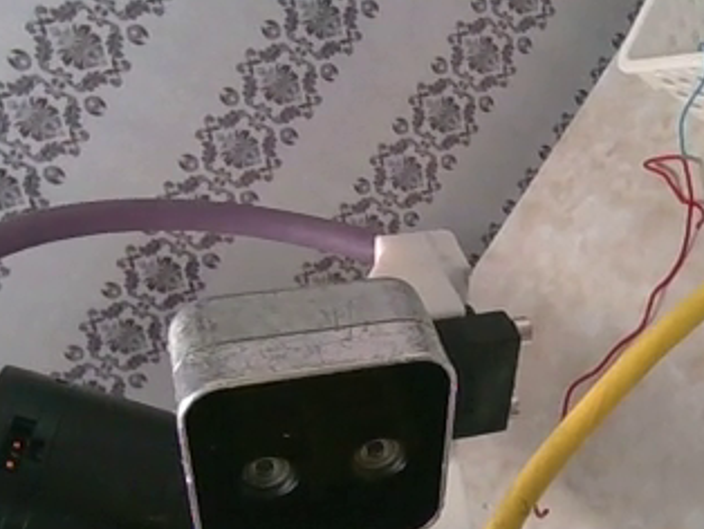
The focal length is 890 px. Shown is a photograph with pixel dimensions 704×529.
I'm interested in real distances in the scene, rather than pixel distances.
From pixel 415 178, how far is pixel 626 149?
0.193 metres

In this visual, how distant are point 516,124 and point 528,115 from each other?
0.044ft

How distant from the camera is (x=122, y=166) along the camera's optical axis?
2.292 ft

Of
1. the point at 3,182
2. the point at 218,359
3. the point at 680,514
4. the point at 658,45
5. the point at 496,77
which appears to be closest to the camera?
the point at 218,359

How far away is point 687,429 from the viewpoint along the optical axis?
0.489m

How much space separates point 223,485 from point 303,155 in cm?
61.7

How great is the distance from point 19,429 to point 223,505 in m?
0.099

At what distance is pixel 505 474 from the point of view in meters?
0.591

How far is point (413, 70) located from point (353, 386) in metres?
0.648

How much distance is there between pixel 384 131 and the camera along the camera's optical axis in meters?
0.761

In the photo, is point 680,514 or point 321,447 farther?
point 680,514

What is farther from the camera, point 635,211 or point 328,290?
point 635,211

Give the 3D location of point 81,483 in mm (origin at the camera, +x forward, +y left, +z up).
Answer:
(219, 66, -54)

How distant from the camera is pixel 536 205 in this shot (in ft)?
2.365

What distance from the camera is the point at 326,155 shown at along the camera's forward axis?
0.751m

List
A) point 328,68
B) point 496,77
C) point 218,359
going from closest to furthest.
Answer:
point 218,359 < point 328,68 < point 496,77

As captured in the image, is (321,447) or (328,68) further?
(328,68)

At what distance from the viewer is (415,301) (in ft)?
0.471

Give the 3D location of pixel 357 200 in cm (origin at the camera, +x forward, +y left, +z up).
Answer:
(77.1, -0.6, 5.3)

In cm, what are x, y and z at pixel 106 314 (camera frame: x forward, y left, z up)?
(72.6, 19.4, -4.2)

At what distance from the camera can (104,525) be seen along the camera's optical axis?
0.218 metres

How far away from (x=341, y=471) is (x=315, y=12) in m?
0.615

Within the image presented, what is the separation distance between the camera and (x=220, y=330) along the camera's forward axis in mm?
137
